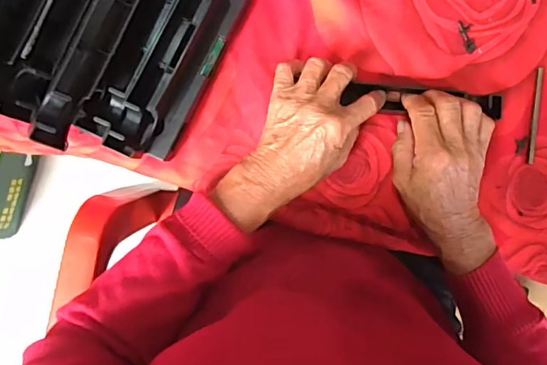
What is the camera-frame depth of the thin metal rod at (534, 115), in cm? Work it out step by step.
Edge pixels: (541, 66), (528, 165)
Real size parallel to the image plane ≈ 9.9 cm
Size in pixels = √((541 − 528)² + (165 − 66)²) = 100 px
Focal length ≈ 450 px
Depth = focal length × real size ÷ size in pixels = 450 × 9.9 ÷ 100 = 44.5 cm
